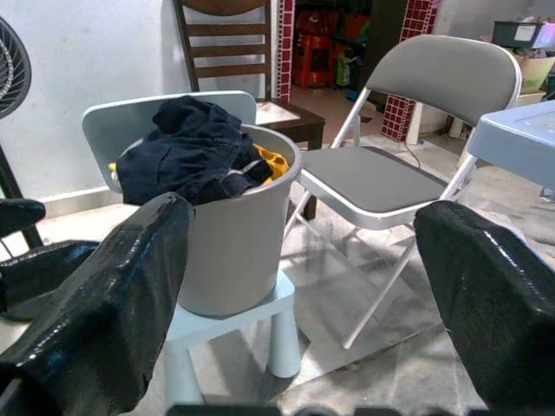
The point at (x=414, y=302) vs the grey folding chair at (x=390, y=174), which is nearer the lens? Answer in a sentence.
The grey folding chair at (x=390, y=174) is nearer the lens.
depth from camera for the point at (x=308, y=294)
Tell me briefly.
Approximately 1154 millimetres.
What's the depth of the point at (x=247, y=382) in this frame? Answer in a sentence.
I'd say 902 millimetres.
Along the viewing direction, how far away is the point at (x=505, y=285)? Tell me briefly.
Approximately 65 millimetres.
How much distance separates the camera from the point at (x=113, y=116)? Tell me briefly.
Around 707 millimetres.
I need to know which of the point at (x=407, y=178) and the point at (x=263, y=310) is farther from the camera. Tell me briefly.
The point at (x=407, y=178).
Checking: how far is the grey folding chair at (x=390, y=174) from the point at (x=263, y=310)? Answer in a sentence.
The distance is about 523 millimetres.
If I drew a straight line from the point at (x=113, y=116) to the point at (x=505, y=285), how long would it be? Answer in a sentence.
My estimate is 766 millimetres.
